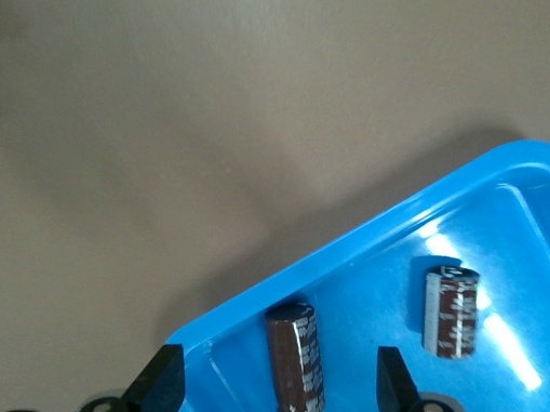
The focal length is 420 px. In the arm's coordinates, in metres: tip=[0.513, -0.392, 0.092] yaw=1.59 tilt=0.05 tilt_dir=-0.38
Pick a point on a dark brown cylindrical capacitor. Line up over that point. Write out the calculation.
Dark brown cylindrical capacitor: pixel (292, 323)
Where the gripper would land: (289, 316)
Offset right in the image ≈ 0.001 m
Offset up in the image ≈ -0.003 m
Image right, in the arm's axes = (cos(yaw), sin(yaw)) = (cos(1.59), sin(1.59)) = (-0.019, 1.000)
Image up, in the arm's axes = (-sin(yaw), cos(yaw)) = (-1.000, -0.019)
Move = offset right · image right + offset up · image up = 0.001 · (-0.019, 1.000) + (-0.003) · (-1.000, -0.019) = (0.003, 0.001) m
Target = tip + move = (0.513, -0.392) + (0.003, 0.001) = (0.516, -0.391) m
Distance to move = √(0.003² + 0.001²) = 0.003 m
Lined up to begin with (within 0.02 m)? 0.003 < 0.02, so yes
